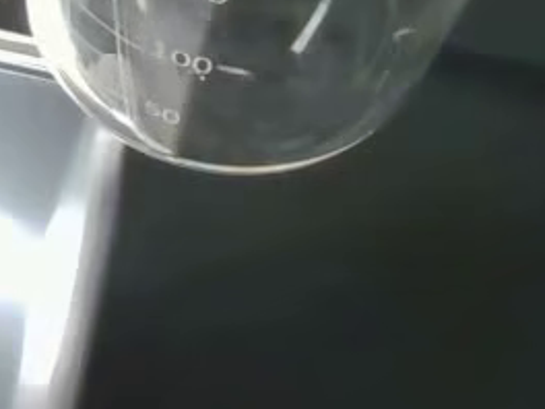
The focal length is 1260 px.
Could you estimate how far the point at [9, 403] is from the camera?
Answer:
30.8 cm
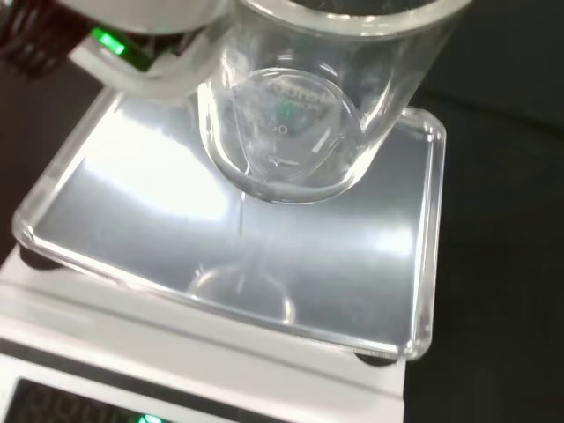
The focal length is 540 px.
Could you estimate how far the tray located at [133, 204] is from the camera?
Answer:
25.3 cm
